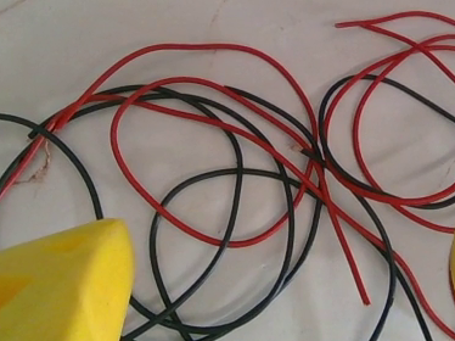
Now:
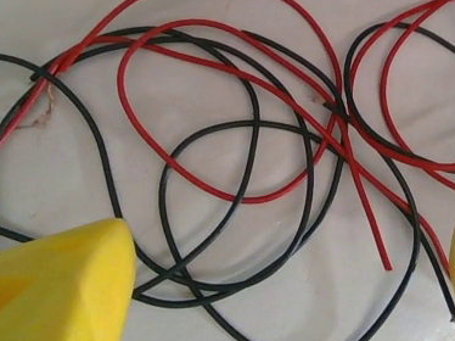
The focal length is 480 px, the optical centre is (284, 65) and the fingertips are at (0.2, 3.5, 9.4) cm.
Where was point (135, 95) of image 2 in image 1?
[127, 149]
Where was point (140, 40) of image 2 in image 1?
[131, 98]
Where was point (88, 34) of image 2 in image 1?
[83, 94]
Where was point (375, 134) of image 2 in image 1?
[349, 176]
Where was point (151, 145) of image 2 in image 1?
[142, 195]
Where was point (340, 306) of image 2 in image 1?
out of view
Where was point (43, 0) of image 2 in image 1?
[41, 63]
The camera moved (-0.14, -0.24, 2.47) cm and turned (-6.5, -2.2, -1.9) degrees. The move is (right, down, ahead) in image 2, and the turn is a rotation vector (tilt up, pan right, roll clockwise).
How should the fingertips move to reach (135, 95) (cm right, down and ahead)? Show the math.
In image 1: (127, 149)
Lens distortion: small
Corrected for the turn = (127, 149) rotated by (6.5, 2.2, 1.9) degrees = (147, 88)
Shift in x = 147 - 135 = 12 px
Pixels from centre = 147 - 284 = -137 px
Depth = (focal length × move right - pixels from centre × move ahead) / shift = (480 × (-0.14) - (-137) × 2.47) / 12 = (-67.2 - (-338.39)) / 12 = 271.19 / 12 = 22.6 cm
Right of the camera = (x - centre x) × depth / focal length = (135 - 284) × 22.6 / 480 = -7.0 cm
Down from the camera = (y - centre y) × depth / focal length = (95 - 65) × 22.6 / 480 = 1.4 cm
Offset = (right, down, depth) - fingertips = (-7.0, 1.4, 22.6) - (0.2, 3.5, 9.4) = (-7.2, -2.1, 13.2) cm
Between the fingers? no
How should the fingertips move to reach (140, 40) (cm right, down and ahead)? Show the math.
In image 1: (131, 98)
Lens distortion: small
Corrected for the turn = (131, 98) rotated by (6.5, 2.2, 1.9) degrees = (151, 39)
Shift in x = 151 - 140 = 11 px
Pixels from centre = 151 - 284 = -133 px
Depth = (focal length × move right - pixels from centre × move ahead) / shift = (480 × (-0.14) - (-133) × 2.47) / 11 = (-67.2 - (-328.51)) / 11 = 261.31 / 11 = 23.8 cm
Right of the camera = (x - centre x) × depth / focal length = (140 - 284) × 23.8 / 480 = -7.1 cm
Down from the camera = (y - centre y) × depth / focal length = (40 - 65) × 23.8 / 480 = -1.2 cm
Offset = (right, down, depth) - fingertips = (-7.1, -1.2, 23.8) - (0.2, 3.5, 9.4) = (-7.3, -4.7, 14.4) cm
Between the fingers? no
